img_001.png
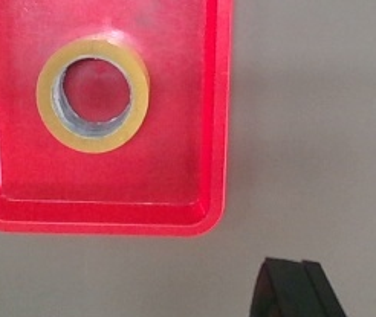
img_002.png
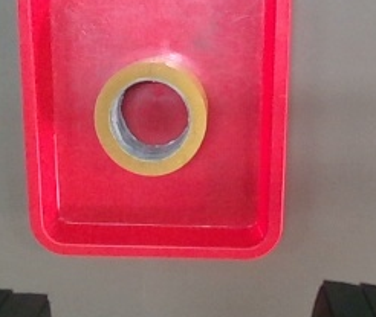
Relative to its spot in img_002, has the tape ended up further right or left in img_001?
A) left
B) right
A
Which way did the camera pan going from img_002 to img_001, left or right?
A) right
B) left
A
